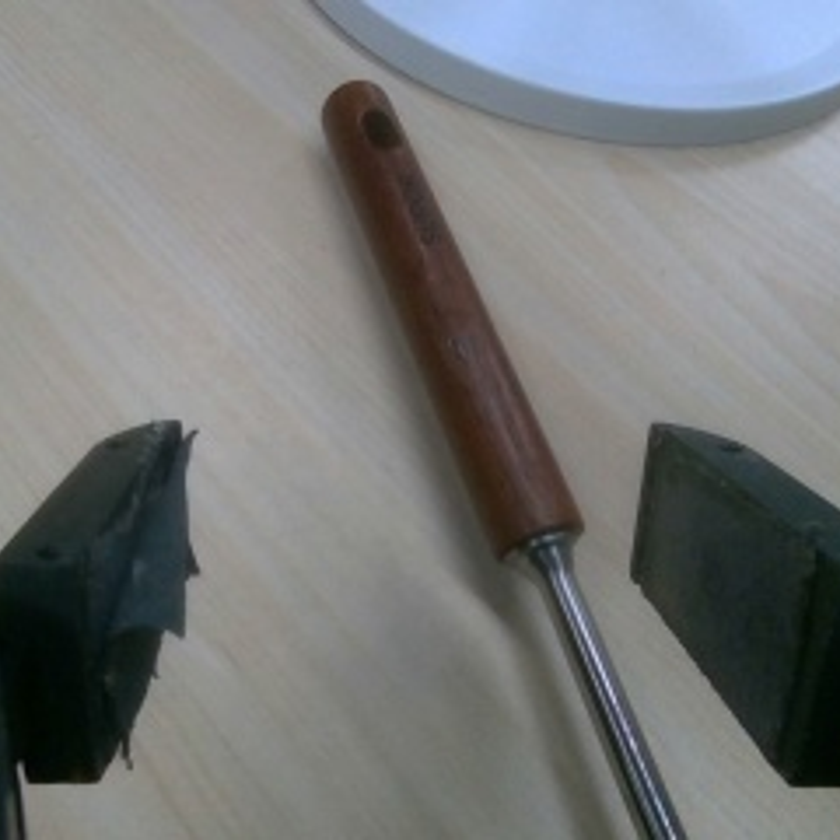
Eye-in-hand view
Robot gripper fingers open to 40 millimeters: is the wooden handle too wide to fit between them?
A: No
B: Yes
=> A
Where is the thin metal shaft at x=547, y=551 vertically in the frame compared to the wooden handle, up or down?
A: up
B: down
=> B
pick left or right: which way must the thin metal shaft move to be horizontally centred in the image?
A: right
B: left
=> B
